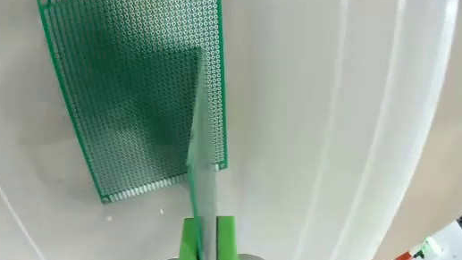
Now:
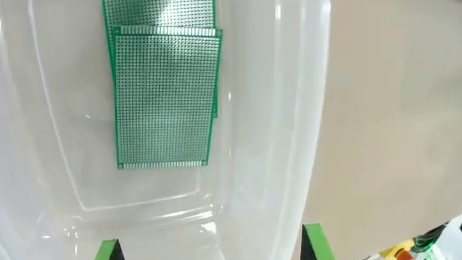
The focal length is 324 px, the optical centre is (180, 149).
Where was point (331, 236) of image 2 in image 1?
out of view
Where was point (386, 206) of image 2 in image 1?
[397, 225]
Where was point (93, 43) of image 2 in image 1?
[39, 92]
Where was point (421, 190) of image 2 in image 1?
[431, 203]
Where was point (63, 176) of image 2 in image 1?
[27, 252]
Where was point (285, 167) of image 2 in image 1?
out of view
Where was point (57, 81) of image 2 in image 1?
out of view
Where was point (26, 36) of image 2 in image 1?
out of view
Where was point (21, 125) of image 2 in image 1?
out of view
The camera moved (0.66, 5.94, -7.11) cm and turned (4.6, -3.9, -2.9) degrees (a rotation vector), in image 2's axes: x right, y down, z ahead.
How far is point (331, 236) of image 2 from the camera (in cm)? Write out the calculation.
Match in image 1: out of view, so can't triangulate
Depth by eye ≈ 39.1 cm
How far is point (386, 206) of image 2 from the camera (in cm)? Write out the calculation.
Match in image 1: (397, 225)
Lens distortion: too large to triangulate
Depth by eye ≈ 38.8 cm
